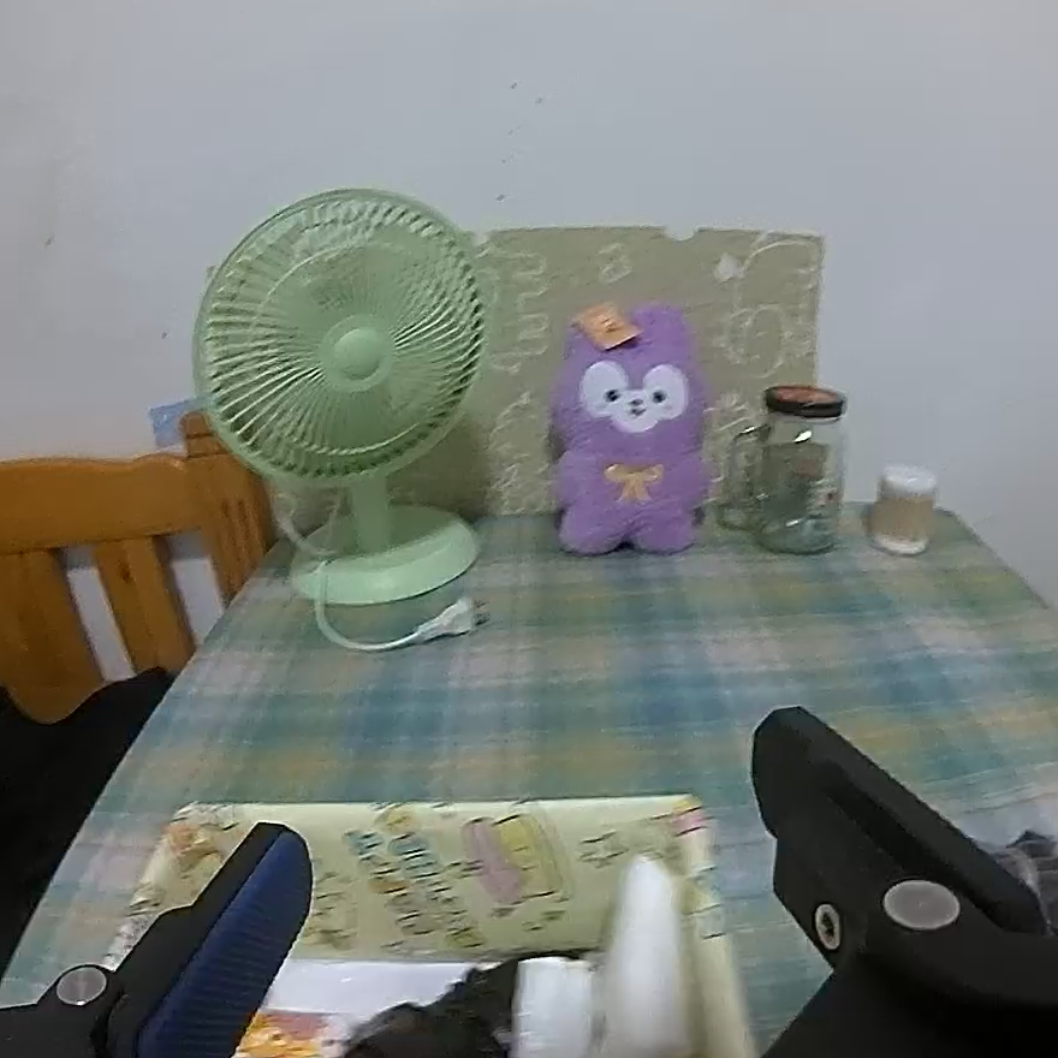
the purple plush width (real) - 12.8 centimeters
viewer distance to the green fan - 44.4 centimeters
